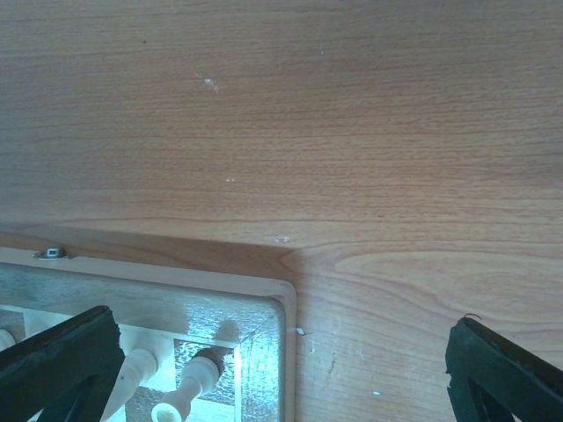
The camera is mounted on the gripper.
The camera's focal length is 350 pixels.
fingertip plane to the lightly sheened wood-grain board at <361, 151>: 7.7 cm
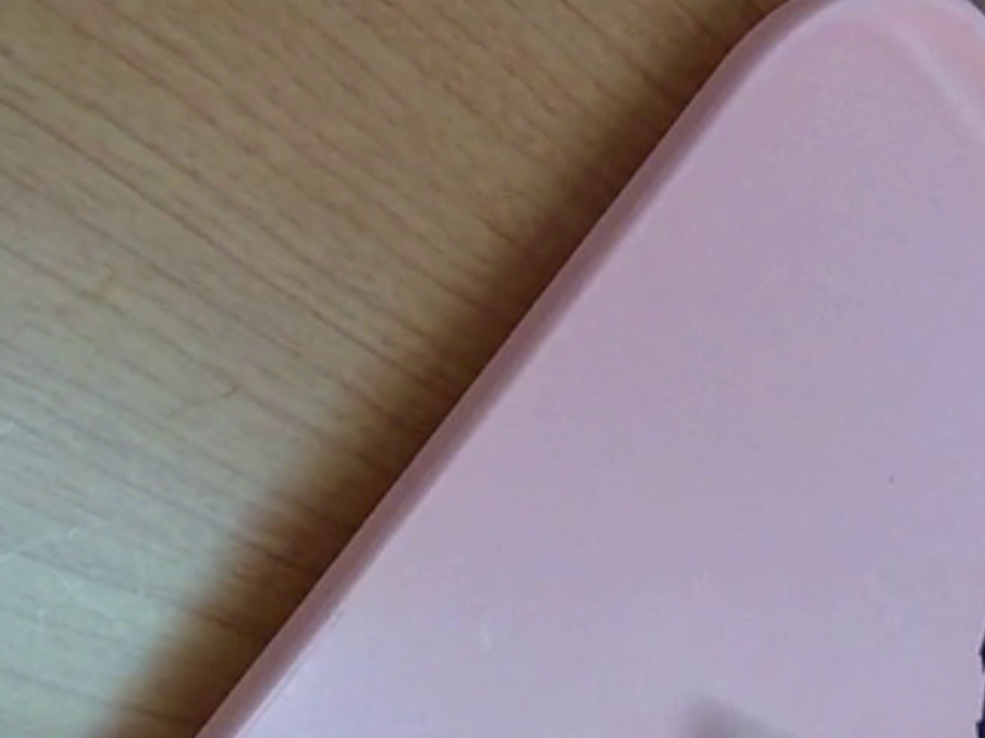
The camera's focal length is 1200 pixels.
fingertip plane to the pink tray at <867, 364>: 12.7 cm
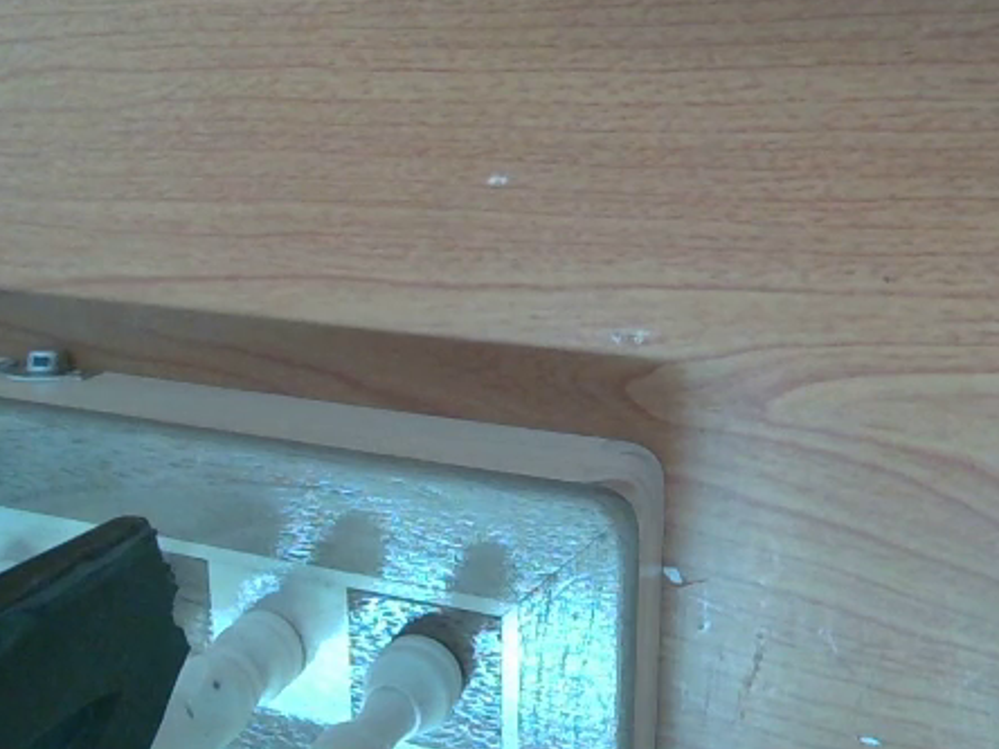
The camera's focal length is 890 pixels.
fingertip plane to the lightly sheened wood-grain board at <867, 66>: 7.5 cm
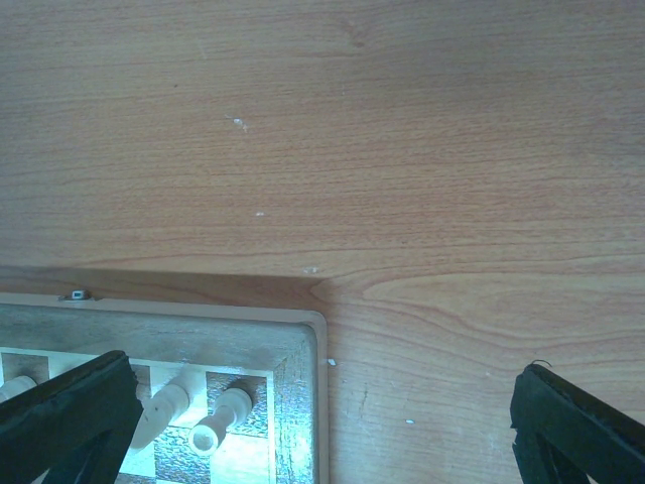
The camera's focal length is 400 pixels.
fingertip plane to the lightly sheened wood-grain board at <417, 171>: 10.7 cm
